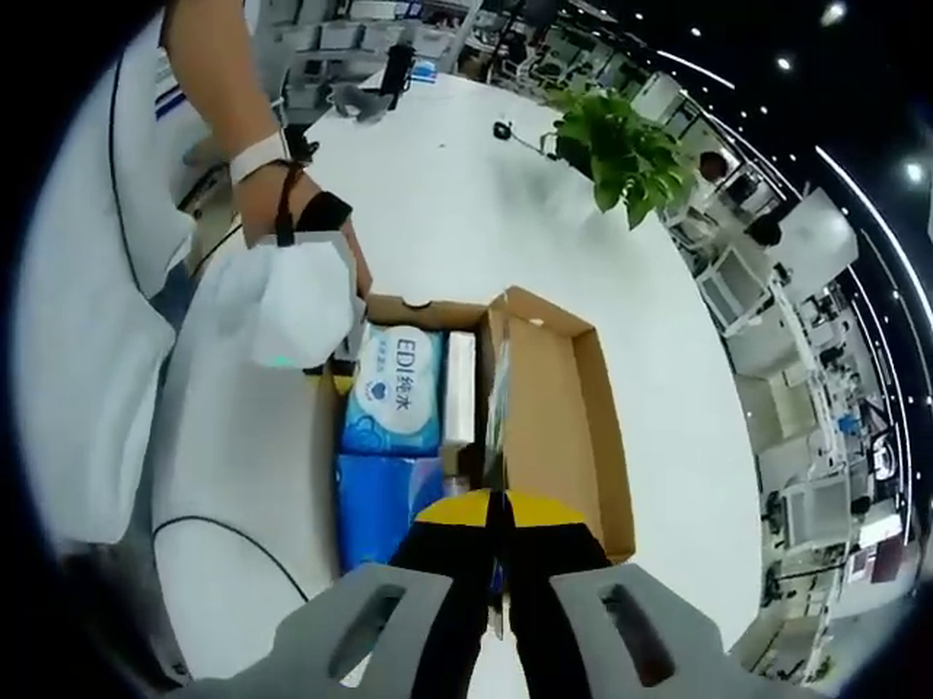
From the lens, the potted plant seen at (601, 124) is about forty-four centimetres away.
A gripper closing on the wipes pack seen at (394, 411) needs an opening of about eight centimetres.
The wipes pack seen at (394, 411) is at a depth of twenty-seven centimetres.
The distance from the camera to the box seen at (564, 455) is thirty-one centimetres.
